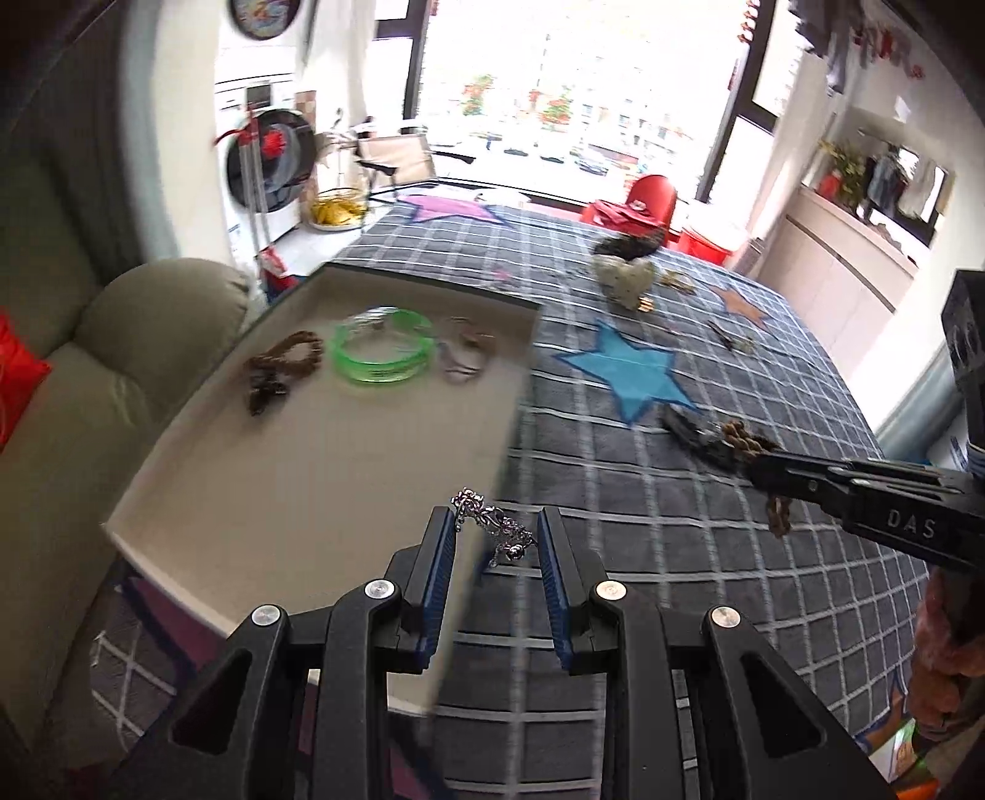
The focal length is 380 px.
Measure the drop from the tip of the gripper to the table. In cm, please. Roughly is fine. About 7 centimeters.
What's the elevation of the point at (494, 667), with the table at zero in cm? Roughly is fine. About 0 centimeters.
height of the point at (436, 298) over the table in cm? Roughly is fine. About 2 centimeters.
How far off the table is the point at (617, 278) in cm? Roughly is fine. About 3 centimeters.
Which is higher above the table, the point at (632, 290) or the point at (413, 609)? The point at (413, 609).
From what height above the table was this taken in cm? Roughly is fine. About 19 centimeters.
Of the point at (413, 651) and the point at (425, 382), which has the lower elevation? The point at (425, 382).
